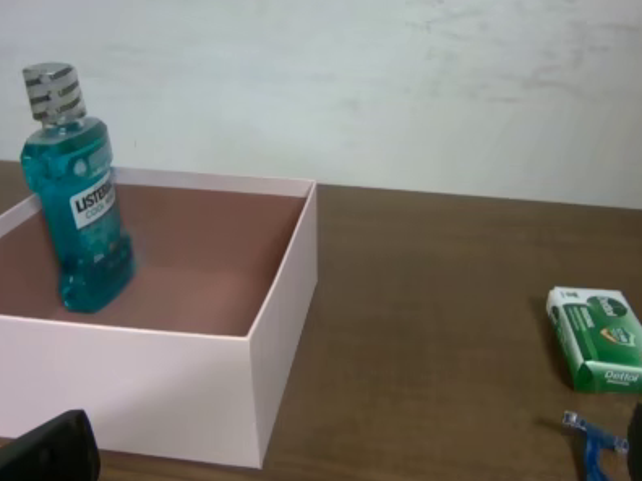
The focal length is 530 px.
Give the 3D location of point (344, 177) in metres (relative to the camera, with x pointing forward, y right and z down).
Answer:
(0.635, 0.030, -0.076)

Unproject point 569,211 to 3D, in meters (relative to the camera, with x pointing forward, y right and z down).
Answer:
(0.577, 0.281, -0.033)

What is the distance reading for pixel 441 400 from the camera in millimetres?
331

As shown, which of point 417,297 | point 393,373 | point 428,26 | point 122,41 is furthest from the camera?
point 122,41

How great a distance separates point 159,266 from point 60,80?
0.176 m

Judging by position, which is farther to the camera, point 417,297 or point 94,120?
point 417,297

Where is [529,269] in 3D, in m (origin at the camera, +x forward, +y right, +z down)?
(0.470, 0.191, 0.027)

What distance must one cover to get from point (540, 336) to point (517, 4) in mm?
330

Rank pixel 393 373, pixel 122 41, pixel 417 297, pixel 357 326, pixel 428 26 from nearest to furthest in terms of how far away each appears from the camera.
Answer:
pixel 393 373 < pixel 357 326 < pixel 417 297 < pixel 428 26 < pixel 122 41

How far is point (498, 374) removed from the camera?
1.151ft

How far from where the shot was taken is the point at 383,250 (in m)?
0.500

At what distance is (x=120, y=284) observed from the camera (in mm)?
423

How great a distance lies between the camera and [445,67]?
551 millimetres

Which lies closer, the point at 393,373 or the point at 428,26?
the point at 393,373

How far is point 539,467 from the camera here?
285 millimetres

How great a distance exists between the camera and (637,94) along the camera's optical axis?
1.731 ft

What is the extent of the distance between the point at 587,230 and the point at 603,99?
0.457 feet

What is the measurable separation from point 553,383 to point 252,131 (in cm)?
43.4

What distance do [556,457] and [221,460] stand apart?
0.619 ft

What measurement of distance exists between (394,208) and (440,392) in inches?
10.95

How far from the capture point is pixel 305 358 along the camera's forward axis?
0.366 meters

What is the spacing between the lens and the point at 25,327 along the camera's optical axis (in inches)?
10.11
